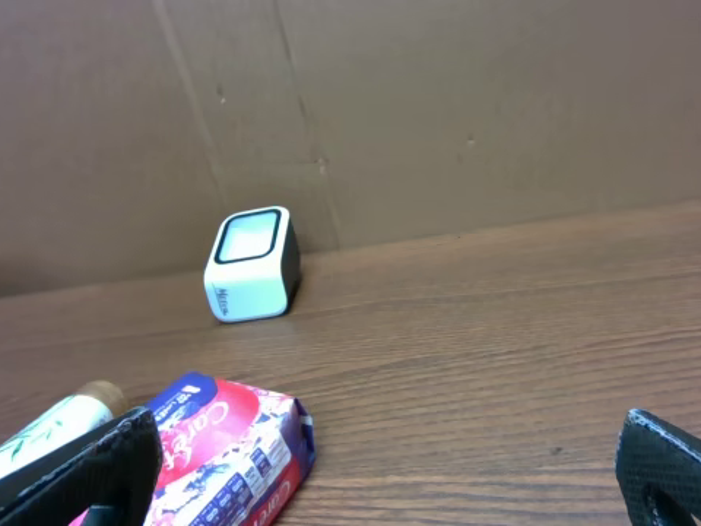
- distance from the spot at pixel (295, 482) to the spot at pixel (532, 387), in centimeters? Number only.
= 18.0
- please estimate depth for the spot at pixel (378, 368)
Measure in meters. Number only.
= 0.406
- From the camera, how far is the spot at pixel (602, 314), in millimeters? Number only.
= 396
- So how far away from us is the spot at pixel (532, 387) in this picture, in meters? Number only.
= 0.342
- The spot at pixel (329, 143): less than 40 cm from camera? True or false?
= false
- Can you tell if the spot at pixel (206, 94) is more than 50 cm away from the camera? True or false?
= true
